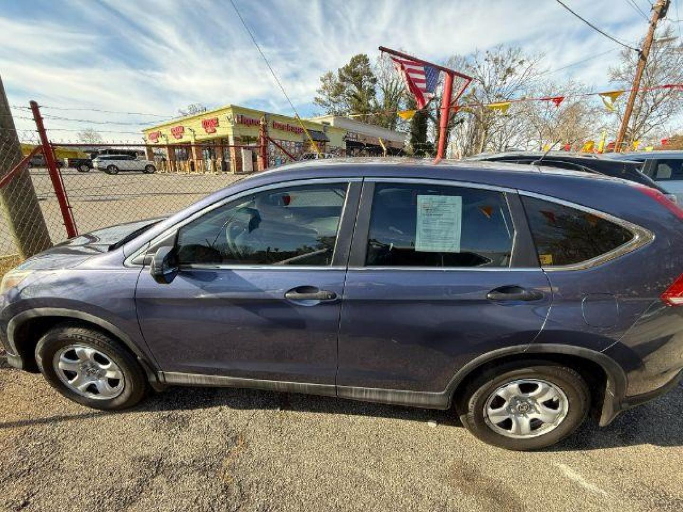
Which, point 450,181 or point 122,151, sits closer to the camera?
point 450,181

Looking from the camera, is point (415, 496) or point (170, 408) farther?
point (170, 408)

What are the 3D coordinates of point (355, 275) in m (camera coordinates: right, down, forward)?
(0.08, 0.11, 1.83)

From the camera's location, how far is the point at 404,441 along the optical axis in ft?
7.07

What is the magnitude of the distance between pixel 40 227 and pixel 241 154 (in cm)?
2321

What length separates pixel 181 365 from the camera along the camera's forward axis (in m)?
2.17

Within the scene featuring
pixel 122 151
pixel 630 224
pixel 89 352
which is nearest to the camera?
pixel 630 224

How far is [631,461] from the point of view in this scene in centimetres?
203

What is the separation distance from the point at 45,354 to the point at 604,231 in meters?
3.64

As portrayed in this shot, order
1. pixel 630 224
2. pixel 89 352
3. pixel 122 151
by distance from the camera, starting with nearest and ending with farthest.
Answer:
pixel 630 224
pixel 89 352
pixel 122 151

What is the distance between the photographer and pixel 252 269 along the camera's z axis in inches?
75.9

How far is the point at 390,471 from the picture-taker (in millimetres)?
1952

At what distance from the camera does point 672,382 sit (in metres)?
1.94

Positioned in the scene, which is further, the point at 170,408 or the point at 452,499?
the point at 170,408

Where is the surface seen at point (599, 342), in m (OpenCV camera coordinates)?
(1.39, 0.46, 1.76)

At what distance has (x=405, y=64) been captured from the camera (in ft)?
24.5

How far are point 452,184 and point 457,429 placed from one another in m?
1.68

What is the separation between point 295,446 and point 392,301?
46.2 inches

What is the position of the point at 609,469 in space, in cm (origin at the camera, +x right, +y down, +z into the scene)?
(162, 129, 197)

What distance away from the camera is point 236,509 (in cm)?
173

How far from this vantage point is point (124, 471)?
1.92m

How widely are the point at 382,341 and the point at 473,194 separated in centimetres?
99

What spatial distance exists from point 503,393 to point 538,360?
30 cm
